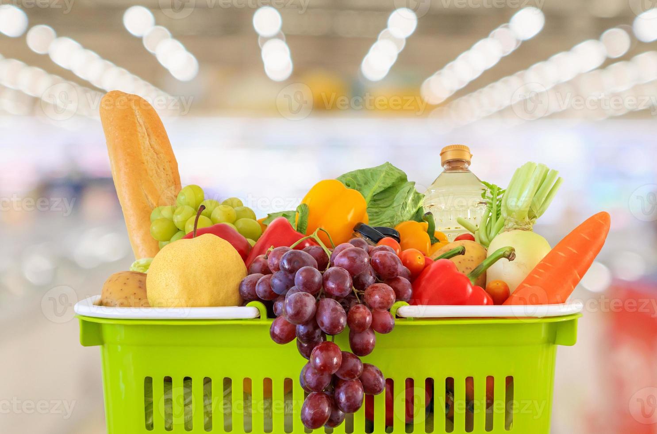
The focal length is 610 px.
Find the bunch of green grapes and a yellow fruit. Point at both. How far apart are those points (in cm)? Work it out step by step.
Bunch of green grapes: at (209, 216), depth ≈ 61.8 cm
Yellow fruit: at (196, 274), depth ≈ 43.4 cm
Difference across the image ≈ 4.9 cm
Depth difference = 61.8 − 43.4 = 18.4 cm
Straight-line distance = √(difference across the image² + depth difference²) = √(4.9² + 18.4²) = 19.0 cm
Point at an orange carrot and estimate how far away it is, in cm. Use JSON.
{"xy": [563, 264], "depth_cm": 49.6}
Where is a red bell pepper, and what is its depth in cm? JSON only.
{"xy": [455, 283], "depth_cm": 45.9}
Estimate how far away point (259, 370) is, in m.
0.423
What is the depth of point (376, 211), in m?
0.710
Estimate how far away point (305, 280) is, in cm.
39.7
